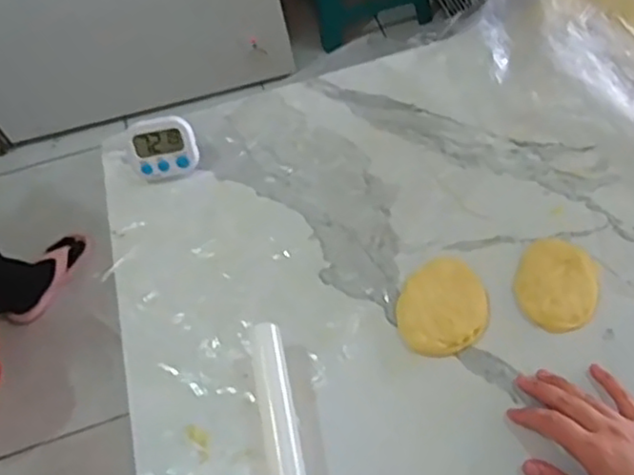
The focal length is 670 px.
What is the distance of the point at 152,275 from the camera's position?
0.657 meters

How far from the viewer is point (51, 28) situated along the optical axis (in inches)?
64.80

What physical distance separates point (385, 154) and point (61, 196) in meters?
1.233

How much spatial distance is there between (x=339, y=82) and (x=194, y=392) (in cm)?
37.7

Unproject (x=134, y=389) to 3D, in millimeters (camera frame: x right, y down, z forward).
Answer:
(-153, 131, 608)

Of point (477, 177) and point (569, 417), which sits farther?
point (477, 177)

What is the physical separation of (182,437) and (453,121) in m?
0.402

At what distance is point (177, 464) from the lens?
564 mm

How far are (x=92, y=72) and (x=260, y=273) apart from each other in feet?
4.190

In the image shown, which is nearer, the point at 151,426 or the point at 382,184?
the point at 151,426

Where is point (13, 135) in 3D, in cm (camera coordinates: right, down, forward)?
(-75.9, -26.1, 182.6)

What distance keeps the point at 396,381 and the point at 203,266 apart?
0.718 feet

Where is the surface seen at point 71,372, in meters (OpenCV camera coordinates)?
(-0.506, 0.282, 1.501)

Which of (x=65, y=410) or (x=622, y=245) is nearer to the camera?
(x=622, y=245)

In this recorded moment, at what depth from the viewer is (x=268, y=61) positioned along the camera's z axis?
1802mm

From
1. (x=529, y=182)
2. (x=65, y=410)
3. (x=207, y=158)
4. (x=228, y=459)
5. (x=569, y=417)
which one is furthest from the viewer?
(x=65, y=410)

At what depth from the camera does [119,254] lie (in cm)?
69.6

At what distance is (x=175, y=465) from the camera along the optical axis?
0.563 m

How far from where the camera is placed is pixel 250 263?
0.656 meters

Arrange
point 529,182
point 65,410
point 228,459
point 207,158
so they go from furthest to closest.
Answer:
1. point 65,410
2. point 207,158
3. point 529,182
4. point 228,459

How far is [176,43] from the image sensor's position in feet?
5.663

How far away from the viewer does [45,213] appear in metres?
1.704

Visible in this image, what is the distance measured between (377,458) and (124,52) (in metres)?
1.439
